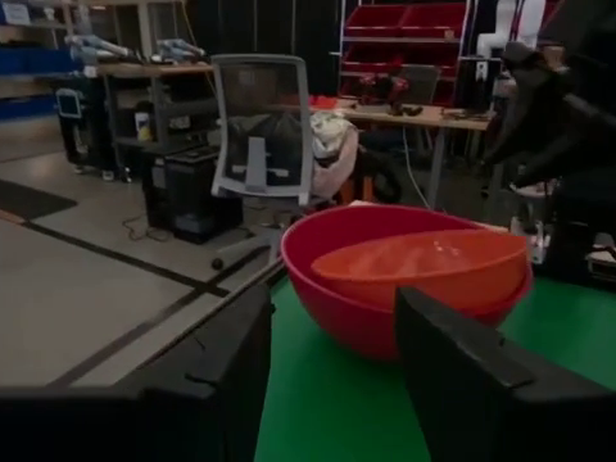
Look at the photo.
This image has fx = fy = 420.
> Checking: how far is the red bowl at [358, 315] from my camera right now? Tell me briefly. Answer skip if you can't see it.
I'd estimate 1.1 feet.
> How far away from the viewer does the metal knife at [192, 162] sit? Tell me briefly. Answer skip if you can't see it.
skip
